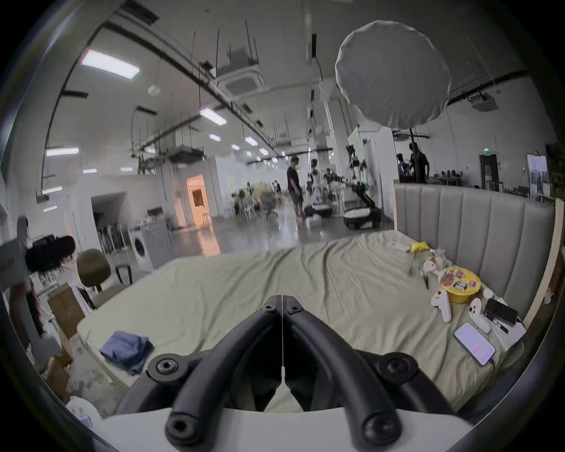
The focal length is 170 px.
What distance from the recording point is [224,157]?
718.0cm

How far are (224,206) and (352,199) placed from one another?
5.29 meters

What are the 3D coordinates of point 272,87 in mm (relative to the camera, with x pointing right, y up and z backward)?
(-418, 5457, -5097)

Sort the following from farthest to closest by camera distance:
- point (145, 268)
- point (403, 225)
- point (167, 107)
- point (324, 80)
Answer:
point (167, 107) > point (324, 80) > point (145, 268) > point (403, 225)

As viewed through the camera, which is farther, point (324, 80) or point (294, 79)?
point (294, 79)

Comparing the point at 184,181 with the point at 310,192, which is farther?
the point at 184,181

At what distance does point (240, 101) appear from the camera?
5.76 m

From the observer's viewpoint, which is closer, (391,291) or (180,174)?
(391,291)

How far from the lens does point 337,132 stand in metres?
5.28

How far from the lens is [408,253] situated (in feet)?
2.38

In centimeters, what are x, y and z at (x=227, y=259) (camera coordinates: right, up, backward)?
(-40.6, -24.6, -117.4)

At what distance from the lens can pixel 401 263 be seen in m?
0.66

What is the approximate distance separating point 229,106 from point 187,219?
18.103ft

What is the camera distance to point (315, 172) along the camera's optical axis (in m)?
3.97

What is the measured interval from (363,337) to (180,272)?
116.4cm

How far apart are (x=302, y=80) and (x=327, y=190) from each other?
4641 millimetres

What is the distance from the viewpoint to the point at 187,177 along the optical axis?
7058 mm

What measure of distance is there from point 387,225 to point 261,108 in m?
7.37

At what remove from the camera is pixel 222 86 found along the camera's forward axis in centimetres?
245.2

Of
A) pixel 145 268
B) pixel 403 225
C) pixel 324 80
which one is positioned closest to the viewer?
pixel 403 225

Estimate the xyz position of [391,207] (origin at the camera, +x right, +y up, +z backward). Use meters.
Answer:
(2.063, 0.354, -2.714)

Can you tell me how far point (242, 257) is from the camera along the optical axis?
3.804ft

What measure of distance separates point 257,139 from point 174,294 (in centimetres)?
779.5
